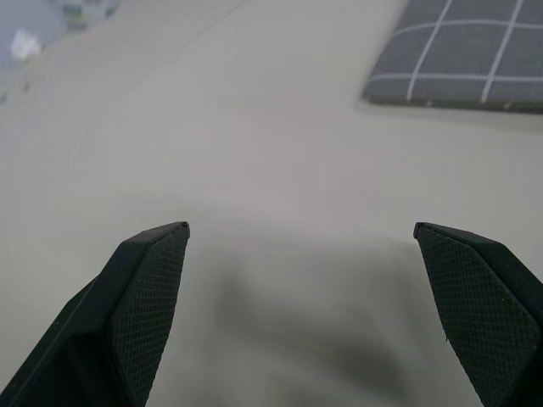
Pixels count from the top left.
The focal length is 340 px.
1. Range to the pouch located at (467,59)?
About 0.173 meters.
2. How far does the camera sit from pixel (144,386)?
Maybe 0.068 meters.
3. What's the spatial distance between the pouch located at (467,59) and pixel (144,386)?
They're about 0.201 meters apart.
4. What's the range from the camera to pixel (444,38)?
Close to 0.188 meters.
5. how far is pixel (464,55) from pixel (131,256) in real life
0.191 meters or so.
